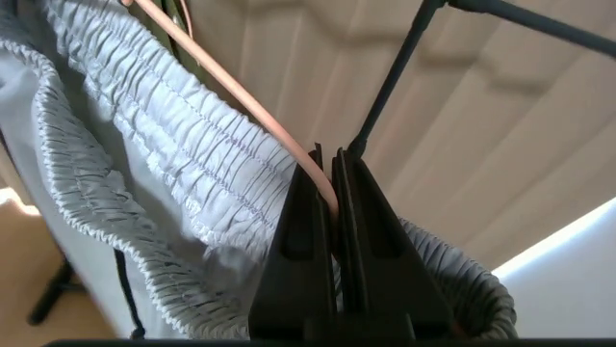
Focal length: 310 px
How far off is point x=16, y=231 from whoever took this picture? Write numbers in words. one thousand twenty-four millimetres
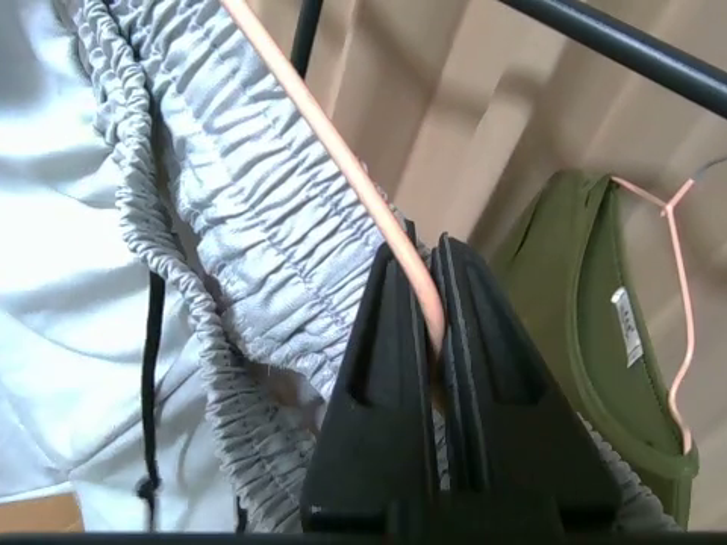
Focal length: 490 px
How far off is point x=327, y=99 from whoever took this picture? Write numbers in words. seven hundred thirteen millimetres
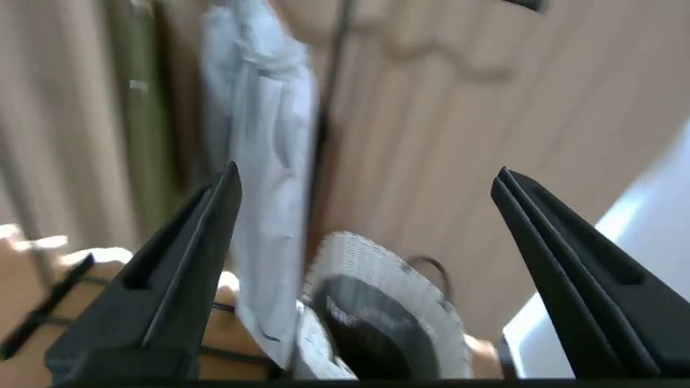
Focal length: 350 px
How far off is point x=11, y=204 from whoever took this picture? Write numbers in words. one thousand forty-seven millimetres
